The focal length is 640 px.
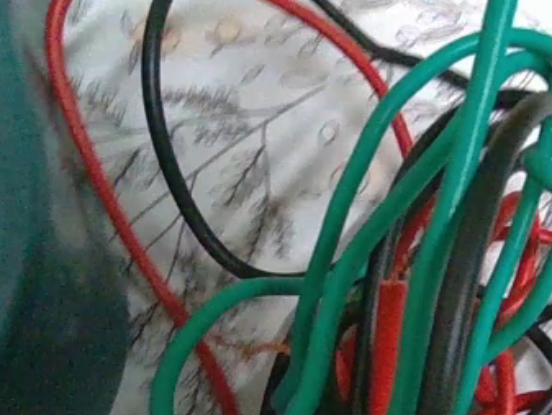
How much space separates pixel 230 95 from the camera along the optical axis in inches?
6.49

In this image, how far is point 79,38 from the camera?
0.590 feet

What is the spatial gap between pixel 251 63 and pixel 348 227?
0.176 feet

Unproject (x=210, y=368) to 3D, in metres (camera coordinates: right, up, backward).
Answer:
(-0.013, -0.034, -0.136)

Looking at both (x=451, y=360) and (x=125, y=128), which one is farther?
(x=125, y=128)

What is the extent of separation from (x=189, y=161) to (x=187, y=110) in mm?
14

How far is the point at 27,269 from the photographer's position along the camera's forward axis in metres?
0.081

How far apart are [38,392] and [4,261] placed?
2.6 centimetres

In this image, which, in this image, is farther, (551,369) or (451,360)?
(551,369)

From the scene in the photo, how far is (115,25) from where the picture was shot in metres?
0.180

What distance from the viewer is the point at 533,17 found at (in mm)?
159

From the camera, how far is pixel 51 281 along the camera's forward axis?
0.091 m

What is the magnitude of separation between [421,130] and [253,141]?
0.134 feet

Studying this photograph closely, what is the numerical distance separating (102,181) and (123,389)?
4.5 centimetres

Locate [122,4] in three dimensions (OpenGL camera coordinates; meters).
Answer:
(-0.041, 0.055, -0.182)

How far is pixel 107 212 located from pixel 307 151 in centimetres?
4.7

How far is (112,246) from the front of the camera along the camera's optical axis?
152 mm

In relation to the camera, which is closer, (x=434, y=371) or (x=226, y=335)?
(x=434, y=371)

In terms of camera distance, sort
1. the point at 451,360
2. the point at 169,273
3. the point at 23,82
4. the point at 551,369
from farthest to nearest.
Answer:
the point at 169,273 → the point at 551,369 → the point at 23,82 → the point at 451,360

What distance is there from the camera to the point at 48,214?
8.7cm

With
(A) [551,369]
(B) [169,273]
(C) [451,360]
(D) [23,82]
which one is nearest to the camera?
(C) [451,360]

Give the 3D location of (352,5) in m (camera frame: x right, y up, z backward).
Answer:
(0.021, 0.053, -0.170)

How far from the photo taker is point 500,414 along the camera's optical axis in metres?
0.106
